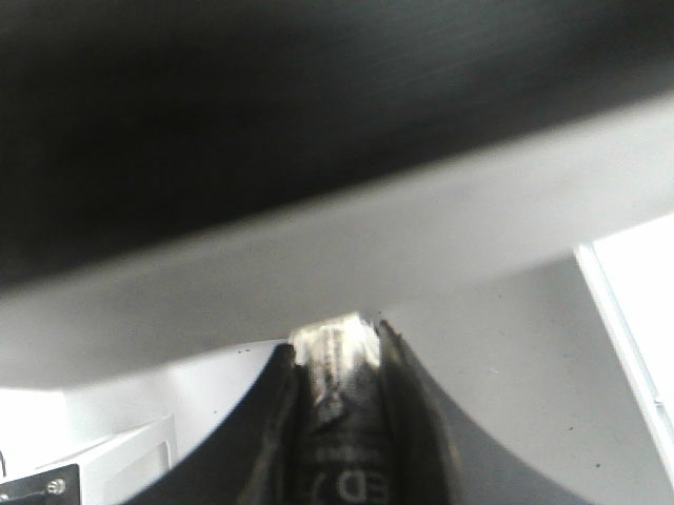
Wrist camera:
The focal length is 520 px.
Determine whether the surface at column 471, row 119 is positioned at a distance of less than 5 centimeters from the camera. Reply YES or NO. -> NO
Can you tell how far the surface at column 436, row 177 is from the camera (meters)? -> Roughly 0.111 meters
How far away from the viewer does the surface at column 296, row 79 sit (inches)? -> Roughly 4.2 inches
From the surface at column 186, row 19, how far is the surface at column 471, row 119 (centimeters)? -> Roughly 6.1 centimeters
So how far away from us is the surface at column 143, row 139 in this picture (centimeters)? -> Roughly 13.9 centimeters
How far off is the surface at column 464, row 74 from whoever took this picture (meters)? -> Roughly 0.107 meters
